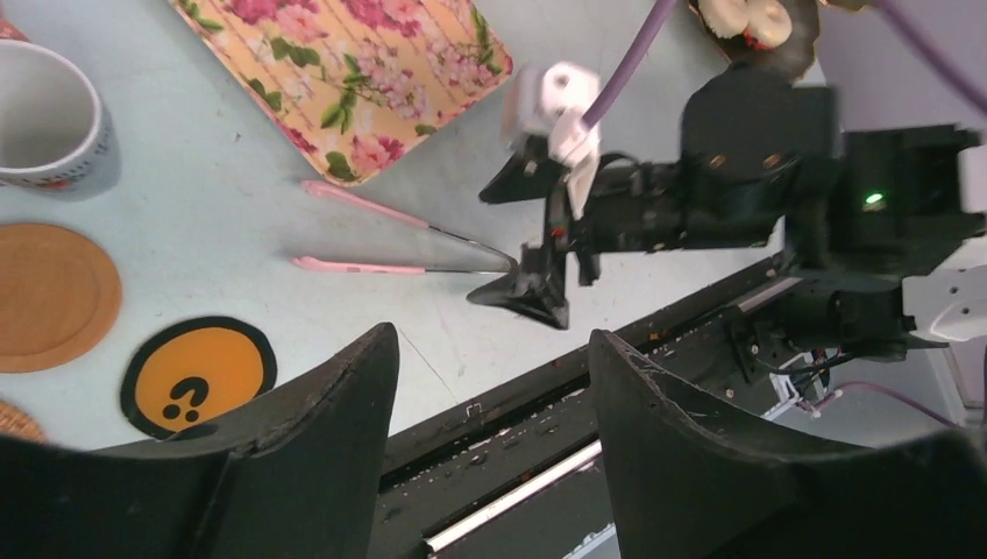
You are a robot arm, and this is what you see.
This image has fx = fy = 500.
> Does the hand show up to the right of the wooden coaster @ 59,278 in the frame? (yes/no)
Yes
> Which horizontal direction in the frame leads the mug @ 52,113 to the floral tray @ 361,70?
right
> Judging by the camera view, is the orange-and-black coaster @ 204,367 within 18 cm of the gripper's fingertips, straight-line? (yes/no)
No
